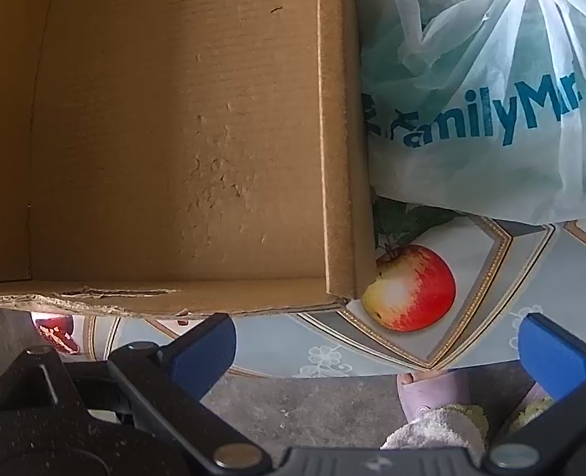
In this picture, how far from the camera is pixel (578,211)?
I'd estimate 20.4 cm.
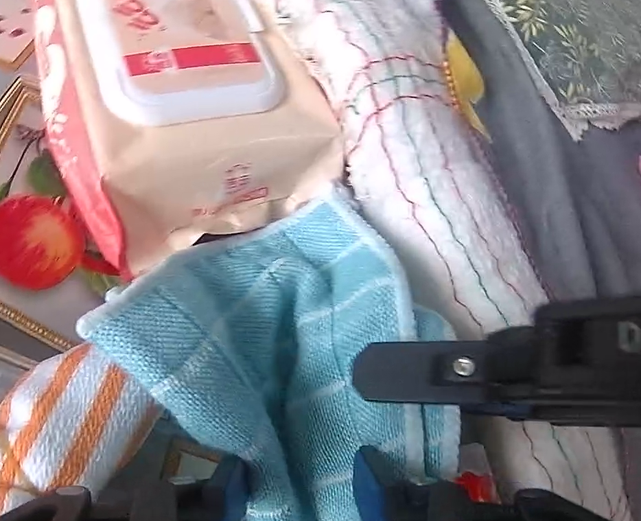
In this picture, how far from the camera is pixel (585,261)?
I'd estimate 24.9 cm.
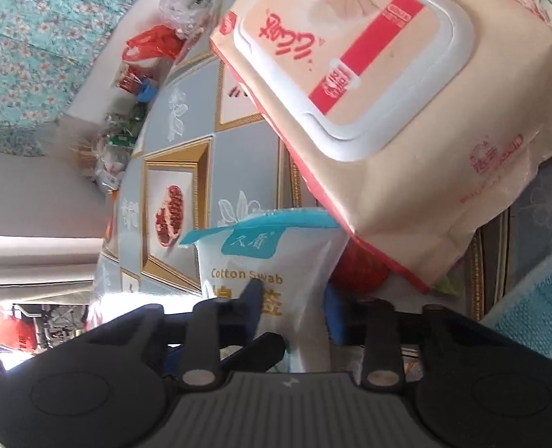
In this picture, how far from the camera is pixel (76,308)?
I'd estimate 189.1 cm.
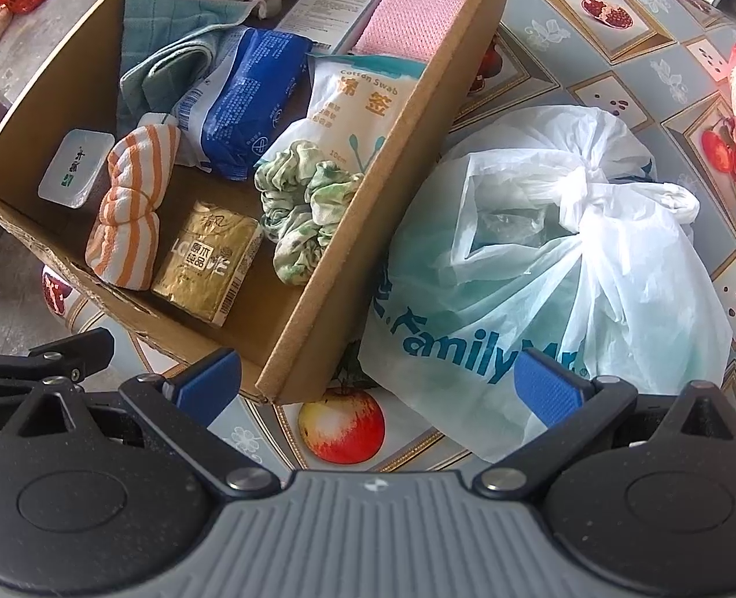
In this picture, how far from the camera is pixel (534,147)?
I'd estimate 21.8 cm.
